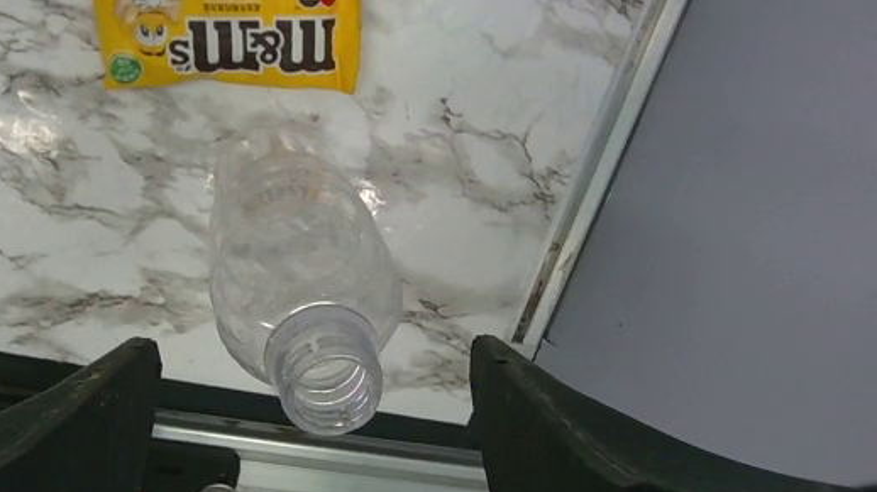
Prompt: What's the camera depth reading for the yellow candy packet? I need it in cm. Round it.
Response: 31 cm

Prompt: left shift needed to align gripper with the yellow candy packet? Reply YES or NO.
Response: YES

